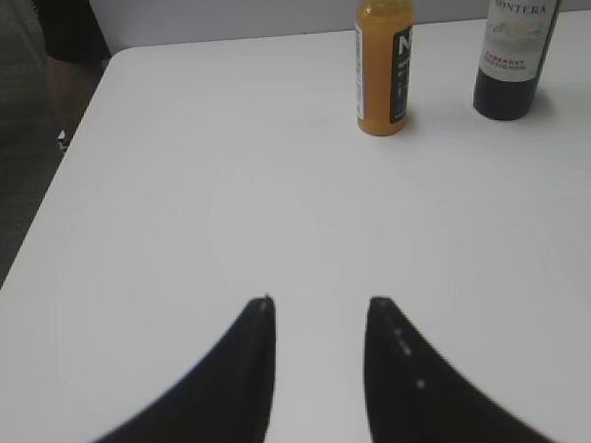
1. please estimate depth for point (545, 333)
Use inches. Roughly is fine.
14 in
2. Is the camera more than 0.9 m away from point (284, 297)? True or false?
false
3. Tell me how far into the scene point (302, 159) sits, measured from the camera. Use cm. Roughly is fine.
48 cm
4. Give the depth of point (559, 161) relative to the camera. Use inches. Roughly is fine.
18 in
